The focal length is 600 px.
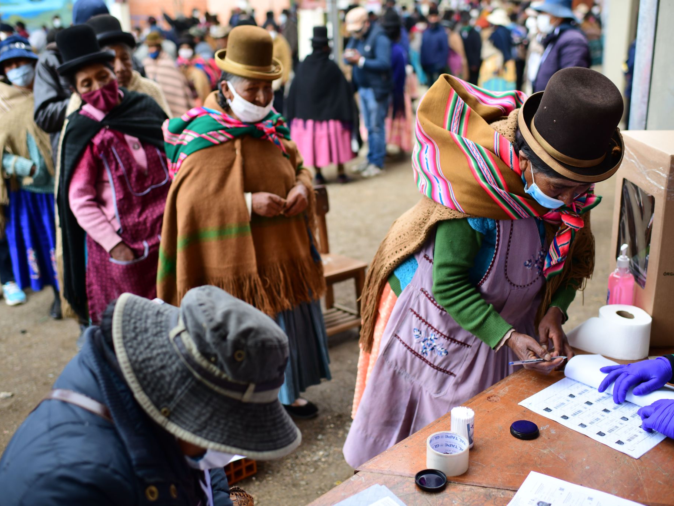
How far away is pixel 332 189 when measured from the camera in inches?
294

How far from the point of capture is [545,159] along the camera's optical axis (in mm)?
1600

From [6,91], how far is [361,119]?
19.2 feet

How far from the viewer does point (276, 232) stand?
278cm

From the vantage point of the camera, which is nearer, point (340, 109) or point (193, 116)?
point (193, 116)

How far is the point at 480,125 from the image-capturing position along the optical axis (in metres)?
1.83

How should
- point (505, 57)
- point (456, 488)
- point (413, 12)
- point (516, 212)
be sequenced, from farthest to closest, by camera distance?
point (413, 12)
point (505, 57)
point (516, 212)
point (456, 488)

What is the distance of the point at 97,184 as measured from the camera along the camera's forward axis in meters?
2.93

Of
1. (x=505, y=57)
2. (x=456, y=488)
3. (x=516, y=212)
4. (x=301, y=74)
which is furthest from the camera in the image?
(x=505, y=57)

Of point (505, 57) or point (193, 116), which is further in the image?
point (505, 57)

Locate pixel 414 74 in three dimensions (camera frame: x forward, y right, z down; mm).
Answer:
(10044, 1297, -2969)

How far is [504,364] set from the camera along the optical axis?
6.58 feet

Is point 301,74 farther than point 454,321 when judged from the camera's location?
Yes

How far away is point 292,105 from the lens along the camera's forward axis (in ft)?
24.4

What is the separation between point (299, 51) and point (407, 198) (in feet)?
21.8

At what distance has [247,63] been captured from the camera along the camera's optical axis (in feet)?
8.10

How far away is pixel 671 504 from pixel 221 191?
1.92 metres

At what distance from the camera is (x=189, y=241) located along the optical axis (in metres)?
2.57

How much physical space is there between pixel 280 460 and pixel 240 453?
193 cm

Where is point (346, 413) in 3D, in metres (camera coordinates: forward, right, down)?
(3.15, 0.05, 0.83)

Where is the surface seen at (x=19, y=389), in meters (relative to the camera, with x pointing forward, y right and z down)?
(3.53, -1.85, 0.79)

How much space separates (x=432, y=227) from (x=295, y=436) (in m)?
0.95

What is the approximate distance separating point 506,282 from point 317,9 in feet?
37.1
